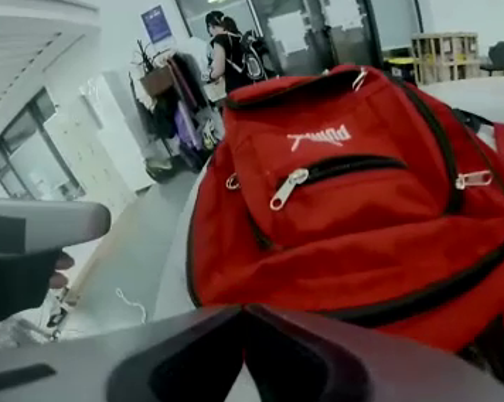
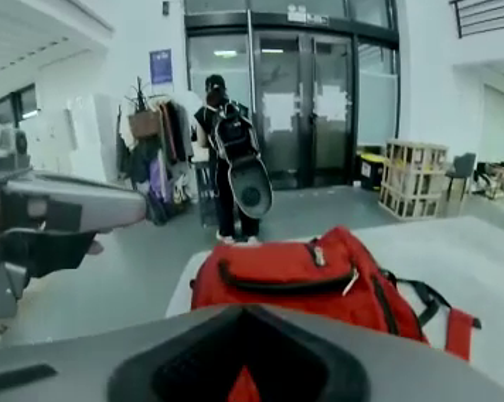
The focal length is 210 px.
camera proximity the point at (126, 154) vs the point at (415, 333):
the point at (415, 333)
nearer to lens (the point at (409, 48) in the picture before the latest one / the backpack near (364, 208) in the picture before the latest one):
the backpack near (364, 208) in the picture before the latest one
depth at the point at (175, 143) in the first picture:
98.2 in
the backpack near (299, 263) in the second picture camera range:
11.9 in
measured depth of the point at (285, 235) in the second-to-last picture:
7.2 in
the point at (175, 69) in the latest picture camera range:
92.4 in
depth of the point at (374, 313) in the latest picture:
9.4 in
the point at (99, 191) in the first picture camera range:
109.5 in
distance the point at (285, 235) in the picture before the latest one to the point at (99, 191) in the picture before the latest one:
136.7 in
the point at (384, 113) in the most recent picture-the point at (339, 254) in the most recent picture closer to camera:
the point at (339, 254) in the most recent picture
